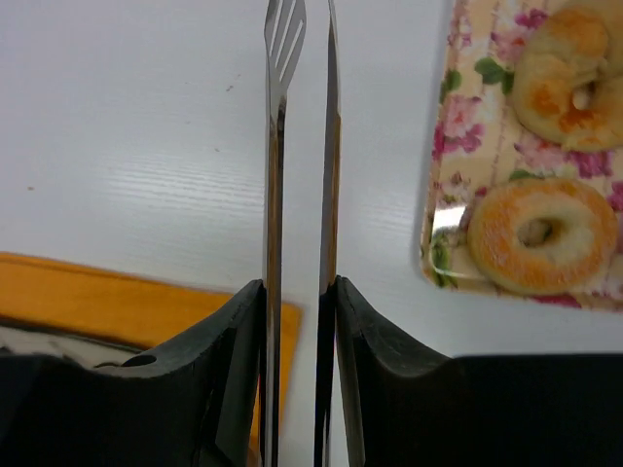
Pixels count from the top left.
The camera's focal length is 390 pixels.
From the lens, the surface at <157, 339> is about 31.6 cm away.
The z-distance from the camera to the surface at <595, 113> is 26.5 cm.
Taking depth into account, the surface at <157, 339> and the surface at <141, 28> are 25.2 cm apart.
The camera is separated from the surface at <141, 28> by 30.6 cm.
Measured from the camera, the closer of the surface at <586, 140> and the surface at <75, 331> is the surface at <586, 140>.
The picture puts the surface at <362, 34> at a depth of 29.5 cm.
